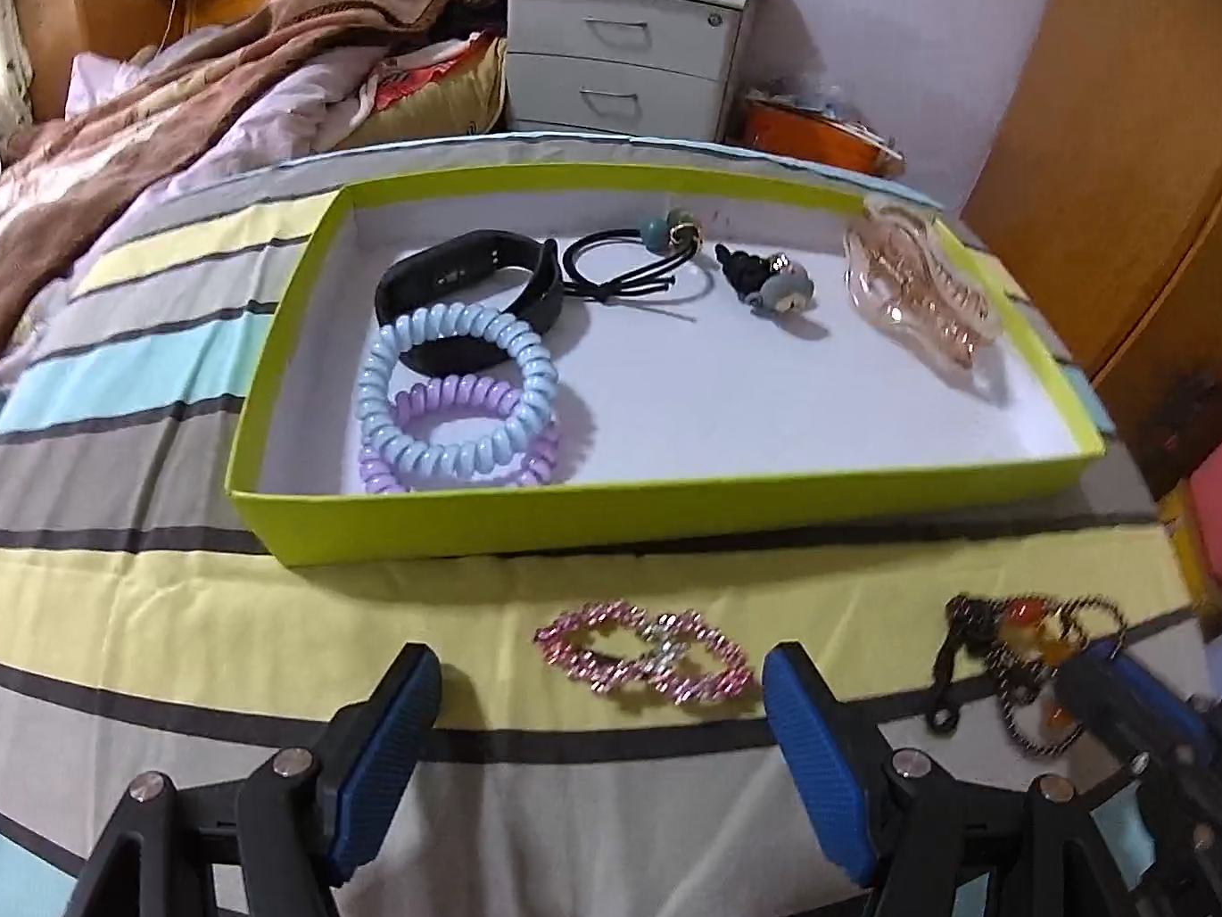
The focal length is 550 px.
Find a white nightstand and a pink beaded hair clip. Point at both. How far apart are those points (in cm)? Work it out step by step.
White nightstand: at (605, 52), depth ≈ 67.6 cm
Pink beaded hair clip: at (669, 635), depth ≈ 12.7 cm
Difference across the image ≈ 78.1 cm
Depth difference = 67.6 - 12.7 = 54.9 cm
Total distance = sqrt(difference across the image^2 + depth difference^2) = sqrt(78.1^2 + 54.9^2) = 95.5 cm
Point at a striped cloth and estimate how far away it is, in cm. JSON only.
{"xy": [590, 873], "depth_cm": 10.0}
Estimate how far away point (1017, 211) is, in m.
0.720
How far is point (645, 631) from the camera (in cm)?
12.8
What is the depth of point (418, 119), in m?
0.655
